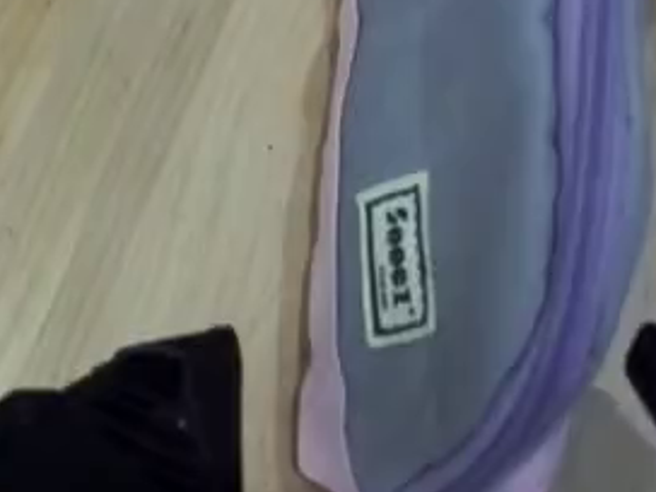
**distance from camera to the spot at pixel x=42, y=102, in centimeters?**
Roughly 27.8 cm from the viewpoint.

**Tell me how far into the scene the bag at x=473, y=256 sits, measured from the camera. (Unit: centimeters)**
Looks like 19.2 cm.

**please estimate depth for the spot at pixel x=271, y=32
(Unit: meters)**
I'd say 0.298 m.

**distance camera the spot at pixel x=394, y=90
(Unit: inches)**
9.1 in or so.

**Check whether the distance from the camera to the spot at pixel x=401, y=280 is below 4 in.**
no

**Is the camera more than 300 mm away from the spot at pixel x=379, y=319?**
no

